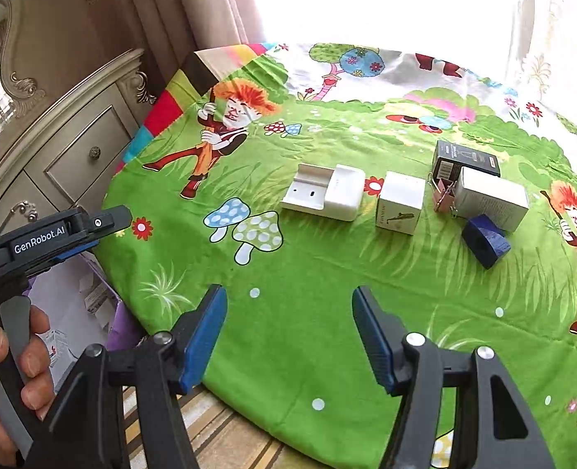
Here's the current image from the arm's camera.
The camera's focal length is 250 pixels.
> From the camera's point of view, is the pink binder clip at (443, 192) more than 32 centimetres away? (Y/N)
N
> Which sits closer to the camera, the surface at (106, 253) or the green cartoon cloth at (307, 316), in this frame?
the green cartoon cloth at (307, 316)
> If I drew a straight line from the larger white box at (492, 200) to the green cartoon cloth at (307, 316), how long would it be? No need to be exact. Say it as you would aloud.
twenty-one centimetres
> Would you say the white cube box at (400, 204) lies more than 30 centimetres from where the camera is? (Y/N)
N
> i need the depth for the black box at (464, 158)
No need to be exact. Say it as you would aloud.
twenty-three centimetres
